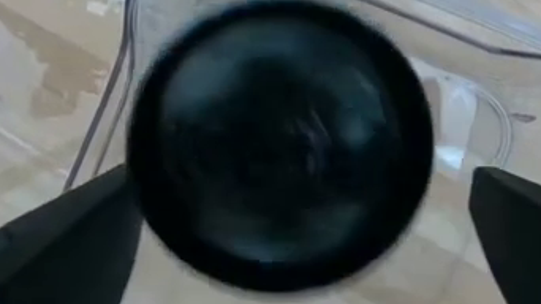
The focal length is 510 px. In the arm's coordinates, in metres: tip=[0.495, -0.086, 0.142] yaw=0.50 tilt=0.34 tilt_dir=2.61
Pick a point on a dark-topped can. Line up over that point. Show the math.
Dark-topped can: pixel (283, 143)
Where the gripper would land: (311, 178)
Error right in the image ~ -0.004 m
Error up in the image ~ 0.009 m
Image right, in the arm's axes = (cos(yaw), sin(yaw)) = (cos(0.50), sin(0.50)) = (0.878, 0.479)
Image up, in the arm's axes = (-sin(yaw), cos(yaw)) = (-0.479, 0.878)
Move = error right * image right + error up * image up = -0.004 * (0.878, 0.479) + 0.009 * (-0.479, 0.878) = (-0.008, 0.006) m
Goal = tip + move = (0.495, -0.086) + (-0.008, 0.006) = (0.487, -0.080) m
Length of the move = sqrt((-0.008)**2 + 0.006**2) = 0.010 m
Lined up before the move (within 0.02 m)? 0.010 < 0.02, so yes
